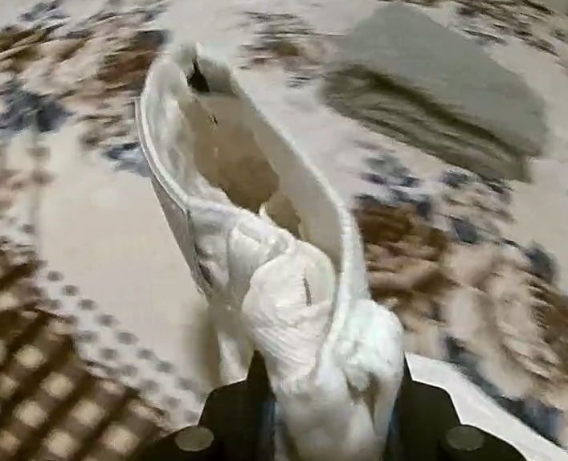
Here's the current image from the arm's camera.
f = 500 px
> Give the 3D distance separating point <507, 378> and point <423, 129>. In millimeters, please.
Around 352 millimeters, point to point.
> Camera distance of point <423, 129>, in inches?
Roughly 25.8 inches from the viewpoint.
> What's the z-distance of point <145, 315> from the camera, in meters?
It's roughly 0.431 meters from the lens.
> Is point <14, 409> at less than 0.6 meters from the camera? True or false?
True.
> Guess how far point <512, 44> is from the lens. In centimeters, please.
It's 107.5 centimeters away.
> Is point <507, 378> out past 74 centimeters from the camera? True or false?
False.
